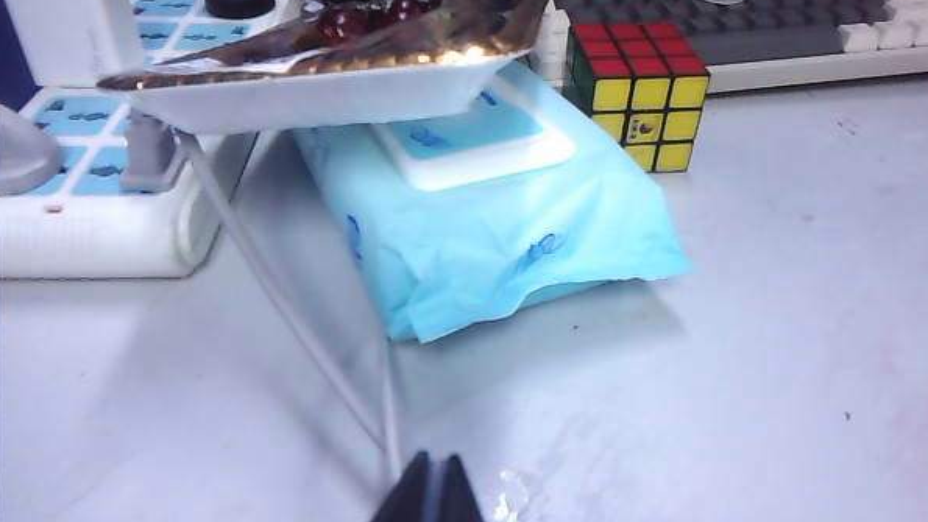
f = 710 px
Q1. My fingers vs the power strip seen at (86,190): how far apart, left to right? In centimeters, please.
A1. Seen from the wrist camera, the power strip seen at (86,190) is offset from the fingertips by 15.8 centimeters left.

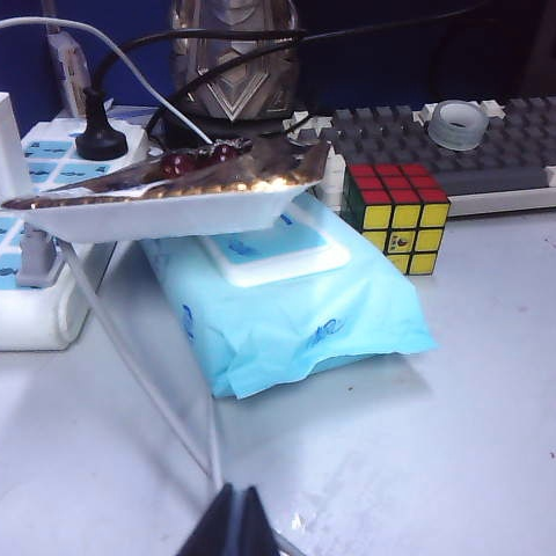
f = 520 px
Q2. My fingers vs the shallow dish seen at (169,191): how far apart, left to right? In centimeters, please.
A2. Seen from the wrist camera, the shallow dish seen at (169,191) is offset from the fingertips by 4.0 centimeters left.

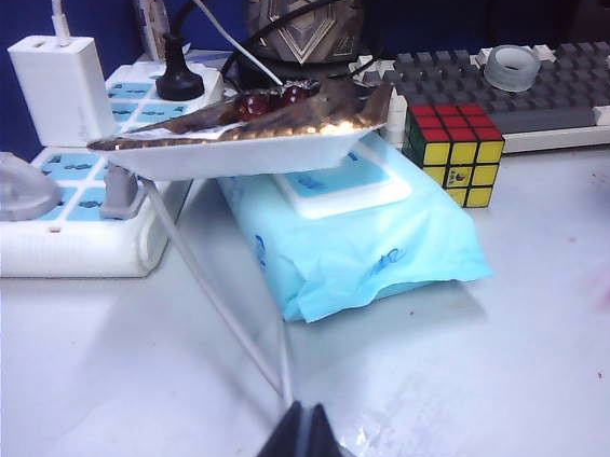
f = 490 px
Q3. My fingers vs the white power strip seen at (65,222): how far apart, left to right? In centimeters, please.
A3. Seen from the wrist camera, the white power strip seen at (65,222) is offset from the fingertips by 15.7 centimeters left.

